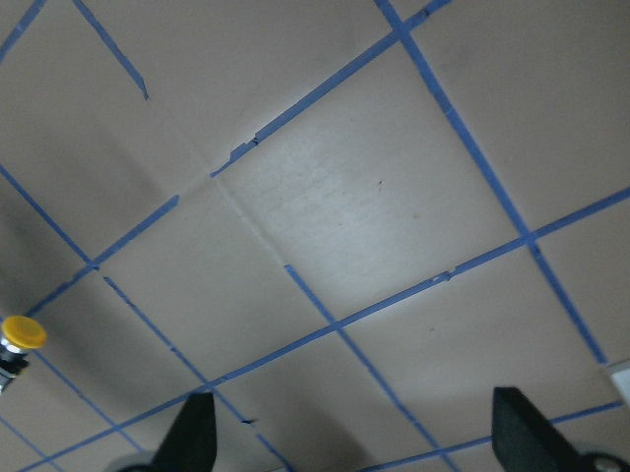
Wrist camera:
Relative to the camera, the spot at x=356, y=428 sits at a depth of 655 millimeters.
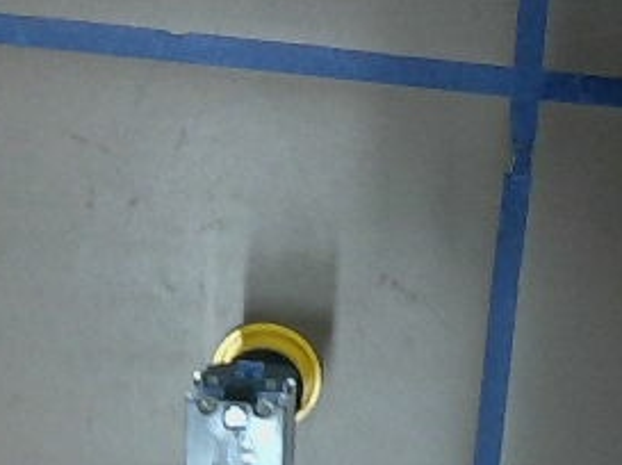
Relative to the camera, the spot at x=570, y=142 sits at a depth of 367 millimeters.
